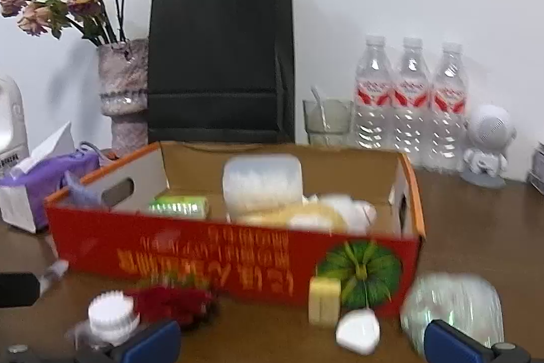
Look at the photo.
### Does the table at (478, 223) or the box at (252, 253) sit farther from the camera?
Farther: the table

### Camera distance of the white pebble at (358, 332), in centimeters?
Roughly 24.0 centimeters.

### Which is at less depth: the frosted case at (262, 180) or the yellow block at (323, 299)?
Looks like the yellow block.

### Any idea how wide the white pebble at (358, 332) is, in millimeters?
Around 30 millimeters, I'd say.

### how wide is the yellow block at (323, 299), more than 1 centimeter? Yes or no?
Yes

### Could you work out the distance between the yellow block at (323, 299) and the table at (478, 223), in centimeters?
Straight line: 27.6 centimeters.

